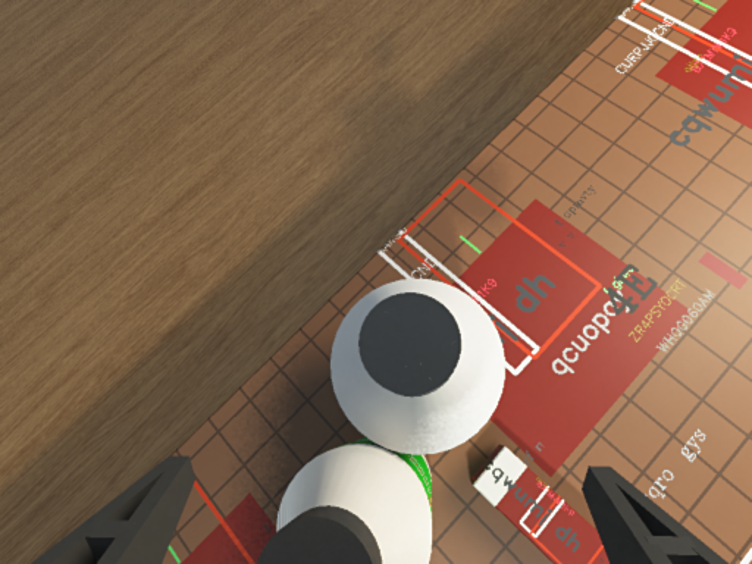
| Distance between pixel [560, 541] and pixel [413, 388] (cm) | 16.5 |
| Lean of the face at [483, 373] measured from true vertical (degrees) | 35 |
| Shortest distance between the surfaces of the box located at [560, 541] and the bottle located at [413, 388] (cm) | 2.4 |
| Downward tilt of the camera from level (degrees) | 71 |
